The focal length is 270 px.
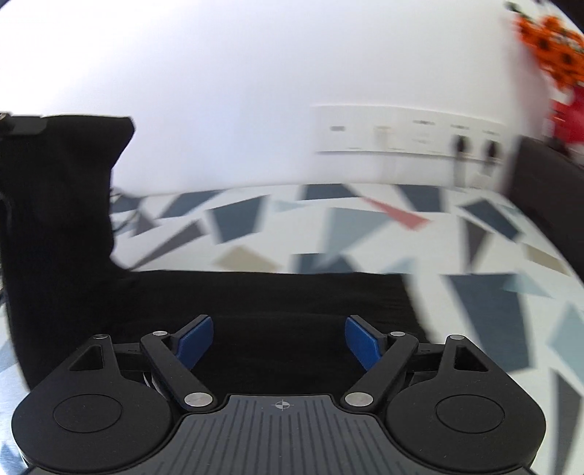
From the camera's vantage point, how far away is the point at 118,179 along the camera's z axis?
633mm

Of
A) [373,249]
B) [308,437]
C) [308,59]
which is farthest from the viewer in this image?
[308,59]

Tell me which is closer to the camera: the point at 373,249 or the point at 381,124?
the point at 373,249

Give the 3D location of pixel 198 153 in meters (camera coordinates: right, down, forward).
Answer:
(-0.176, -0.225, 0.575)

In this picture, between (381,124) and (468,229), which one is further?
(381,124)

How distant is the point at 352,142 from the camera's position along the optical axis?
20.16 inches

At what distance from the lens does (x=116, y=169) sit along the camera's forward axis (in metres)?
0.62

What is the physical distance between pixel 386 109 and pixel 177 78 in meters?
0.44

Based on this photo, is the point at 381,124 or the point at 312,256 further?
the point at 381,124

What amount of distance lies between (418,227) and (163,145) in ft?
1.85

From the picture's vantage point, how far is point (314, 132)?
514mm

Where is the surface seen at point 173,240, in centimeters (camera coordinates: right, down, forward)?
(-18.0, -2.2, 45.8)

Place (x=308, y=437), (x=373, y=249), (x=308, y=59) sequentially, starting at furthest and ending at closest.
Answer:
(x=308, y=59), (x=373, y=249), (x=308, y=437)

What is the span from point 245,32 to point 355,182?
0.39 metres

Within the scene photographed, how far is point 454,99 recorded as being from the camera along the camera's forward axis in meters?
0.41

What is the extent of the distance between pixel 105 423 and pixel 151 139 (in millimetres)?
657

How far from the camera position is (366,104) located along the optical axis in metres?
0.46

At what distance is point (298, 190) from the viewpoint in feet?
1.83

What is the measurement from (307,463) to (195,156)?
0.63 meters

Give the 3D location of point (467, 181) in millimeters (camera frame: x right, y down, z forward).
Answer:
(444, -167, 505)

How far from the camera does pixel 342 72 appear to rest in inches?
17.02

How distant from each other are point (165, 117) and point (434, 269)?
1.974ft

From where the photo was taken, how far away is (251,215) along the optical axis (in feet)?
1.62
